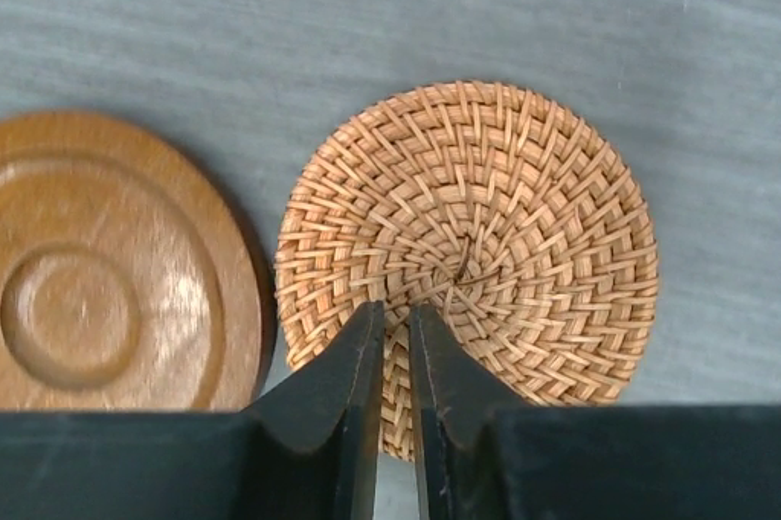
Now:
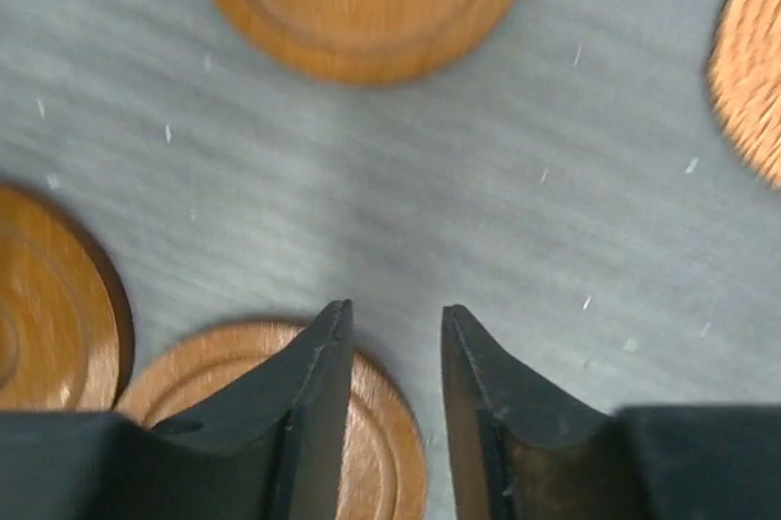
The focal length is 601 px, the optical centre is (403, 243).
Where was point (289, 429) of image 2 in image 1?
on the gripper
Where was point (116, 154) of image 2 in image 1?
out of view
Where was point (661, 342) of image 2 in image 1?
hidden
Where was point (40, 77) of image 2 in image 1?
out of view
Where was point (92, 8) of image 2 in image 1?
out of view
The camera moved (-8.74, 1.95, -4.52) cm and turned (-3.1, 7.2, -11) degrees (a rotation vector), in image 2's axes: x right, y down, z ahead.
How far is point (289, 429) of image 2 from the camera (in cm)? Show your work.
Same point in image 1: it moves with the camera, so can't triangulate
Estimated depth ≈ 7.2 cm
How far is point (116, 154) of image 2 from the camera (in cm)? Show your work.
Same point in image 1: out of view, so can't triangulate
Estimated depth ≈ 19.9 cm
